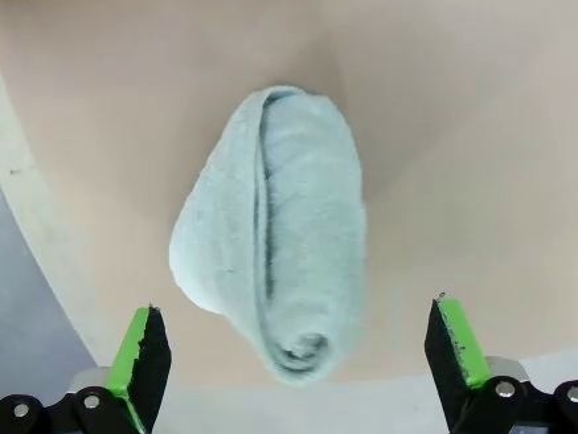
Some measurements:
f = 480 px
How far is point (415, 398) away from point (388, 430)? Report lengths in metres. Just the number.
0.236

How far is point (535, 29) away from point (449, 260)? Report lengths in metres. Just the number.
0.176

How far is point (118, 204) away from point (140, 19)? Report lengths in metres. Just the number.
0.149

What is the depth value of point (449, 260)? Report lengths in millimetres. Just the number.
345

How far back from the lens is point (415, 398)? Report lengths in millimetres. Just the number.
1686

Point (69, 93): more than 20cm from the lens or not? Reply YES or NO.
YES.

